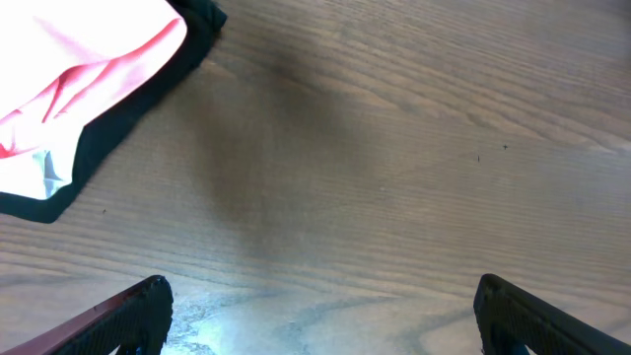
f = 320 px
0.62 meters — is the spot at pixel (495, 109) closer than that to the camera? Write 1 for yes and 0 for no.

1

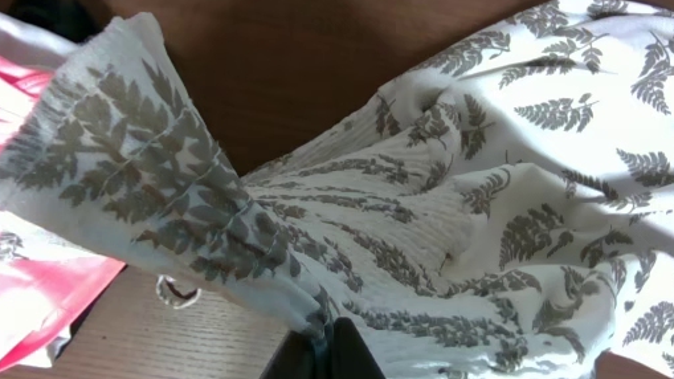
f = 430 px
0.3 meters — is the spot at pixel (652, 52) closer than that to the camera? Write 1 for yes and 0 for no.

0

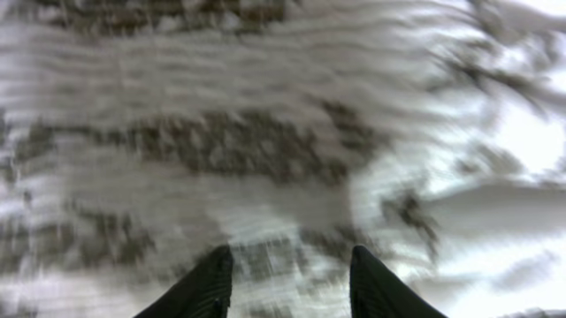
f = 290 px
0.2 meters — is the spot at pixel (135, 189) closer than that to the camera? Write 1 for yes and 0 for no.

1

